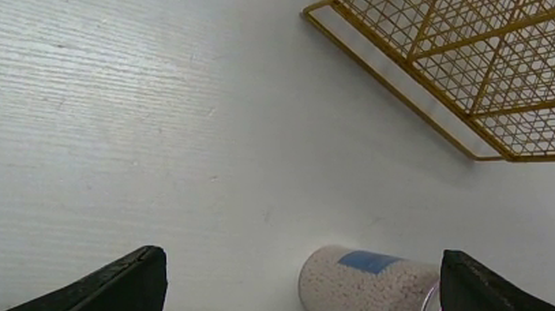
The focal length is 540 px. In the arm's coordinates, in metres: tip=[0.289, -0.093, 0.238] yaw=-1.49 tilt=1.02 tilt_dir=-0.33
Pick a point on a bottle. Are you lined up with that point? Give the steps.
Bottle: pixel (377, 296)
Spot straight below the gripper: (119, 228)
Error right in the image ≈ 0.130 m
Error up in the image ≈ -0.042 m
Image right, in the arm's axes = (cos(yaw), sin(yaw)) = (cos(-1.49), sin(-1.49)) = (0.081, -0.997)
Image up, in the arm's axes = (-sin(yaw), cos(yaw)) = (0.997, 0.081)
Move = error right × image right + error up × image up = 0.130 × (0.081, -0.997) + (-0.042) × (0.997, 0.081) = (-0.031, -0.133) m
Target = tip + move = (0.289, -0.093) + (-0.031, -0.133) = (0.258, -0.226) m
Distance to move = √((-0.031)² + (-0.133)²) = 0.137 m
Lined up (within 0.02 m)? 0.137 ≥ 0.02, so no
